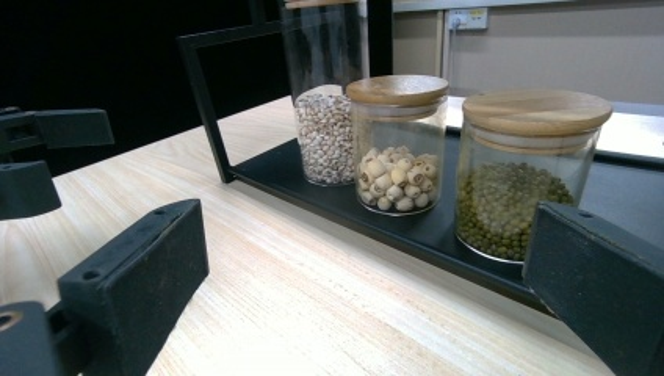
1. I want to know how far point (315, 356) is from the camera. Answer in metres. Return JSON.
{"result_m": 0.192}
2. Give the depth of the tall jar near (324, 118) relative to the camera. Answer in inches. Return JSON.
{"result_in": 12.1}
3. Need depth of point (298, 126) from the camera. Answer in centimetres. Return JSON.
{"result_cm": 32.6}
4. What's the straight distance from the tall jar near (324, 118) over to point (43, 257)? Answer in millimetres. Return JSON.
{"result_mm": 280}
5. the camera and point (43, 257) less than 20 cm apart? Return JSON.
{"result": false}
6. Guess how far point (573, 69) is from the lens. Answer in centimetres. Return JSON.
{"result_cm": 158.2}
